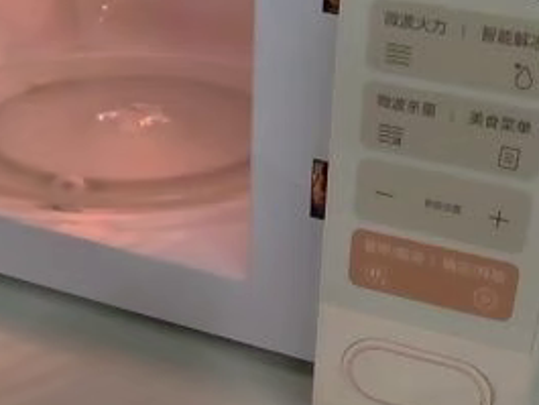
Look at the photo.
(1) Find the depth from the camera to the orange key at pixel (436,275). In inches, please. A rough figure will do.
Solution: 11 in
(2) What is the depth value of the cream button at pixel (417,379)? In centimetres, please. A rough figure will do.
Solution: 29 cm
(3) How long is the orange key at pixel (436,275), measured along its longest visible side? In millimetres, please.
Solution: 58 mm
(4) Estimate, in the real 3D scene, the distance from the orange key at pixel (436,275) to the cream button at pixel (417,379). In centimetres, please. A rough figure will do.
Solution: 4 cm
